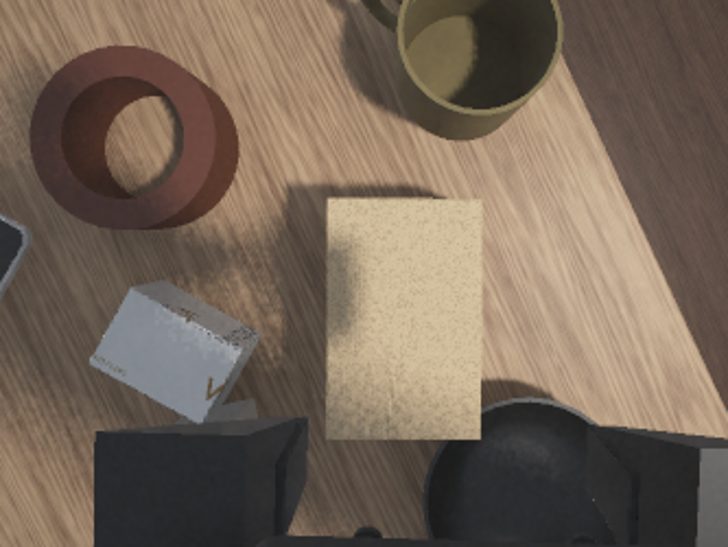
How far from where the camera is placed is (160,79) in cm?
31.9

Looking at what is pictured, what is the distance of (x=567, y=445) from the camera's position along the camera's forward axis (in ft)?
1.20

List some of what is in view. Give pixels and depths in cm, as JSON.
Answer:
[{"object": "mug", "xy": [468, 40], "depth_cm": 34.5}, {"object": "bowl", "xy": [514, 478], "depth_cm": 37.3}, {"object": "box", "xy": [403, 318], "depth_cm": 28.8}]

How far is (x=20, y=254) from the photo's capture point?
1.242 feet

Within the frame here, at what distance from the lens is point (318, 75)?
35.9cm

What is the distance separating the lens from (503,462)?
1.223ft

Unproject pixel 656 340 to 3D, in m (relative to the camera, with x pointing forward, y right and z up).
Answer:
(0.361, 0.212, -0.048)

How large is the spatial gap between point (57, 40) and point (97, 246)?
0.15m

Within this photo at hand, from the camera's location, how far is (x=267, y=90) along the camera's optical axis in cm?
36.2

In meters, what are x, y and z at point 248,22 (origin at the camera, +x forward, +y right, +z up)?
(0.359, -0.082, 0.179)

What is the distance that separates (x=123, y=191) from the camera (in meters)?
0.37

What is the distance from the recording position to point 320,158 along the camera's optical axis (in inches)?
14.35
